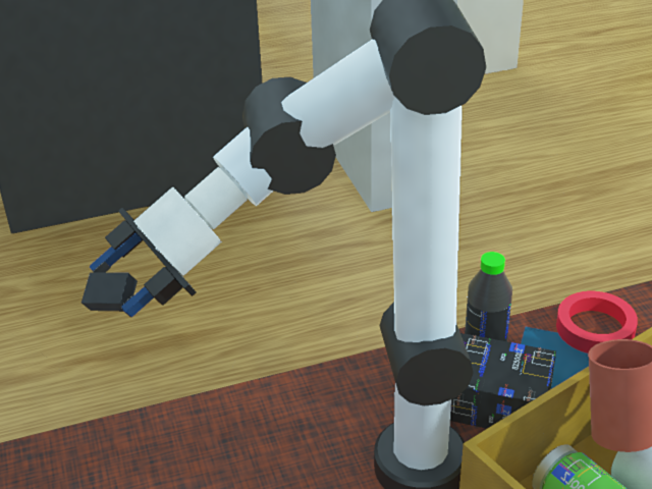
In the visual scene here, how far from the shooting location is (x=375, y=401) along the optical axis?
4.275 ft

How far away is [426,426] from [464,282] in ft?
5.28

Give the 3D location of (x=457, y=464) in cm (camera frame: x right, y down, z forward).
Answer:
(15.1, 25.2, 117.3)

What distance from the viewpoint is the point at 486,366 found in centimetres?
125.9

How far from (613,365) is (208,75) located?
1928mm

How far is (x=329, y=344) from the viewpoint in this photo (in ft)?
8.30

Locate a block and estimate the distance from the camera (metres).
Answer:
(108, 290), 0.979 metres

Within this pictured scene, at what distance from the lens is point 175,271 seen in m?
0.96

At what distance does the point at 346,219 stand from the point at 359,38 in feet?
1.73

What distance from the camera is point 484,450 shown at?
110.1cm

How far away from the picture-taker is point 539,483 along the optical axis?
113.8cm

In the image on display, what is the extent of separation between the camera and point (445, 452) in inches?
46.27

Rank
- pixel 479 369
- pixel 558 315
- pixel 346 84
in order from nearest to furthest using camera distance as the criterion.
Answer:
1. pixel 346 84
2. pixel 479 369
3. pixel 558 315

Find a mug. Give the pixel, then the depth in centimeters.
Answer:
[625, 394], 106.7 centimeters

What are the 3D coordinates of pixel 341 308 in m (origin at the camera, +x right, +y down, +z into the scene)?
(0.041, 0.164, 2.640)

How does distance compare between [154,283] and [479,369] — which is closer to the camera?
[154,283]

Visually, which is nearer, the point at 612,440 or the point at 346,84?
the point at 346,84

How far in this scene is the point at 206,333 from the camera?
2575mm

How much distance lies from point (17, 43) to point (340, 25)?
2.868 ft
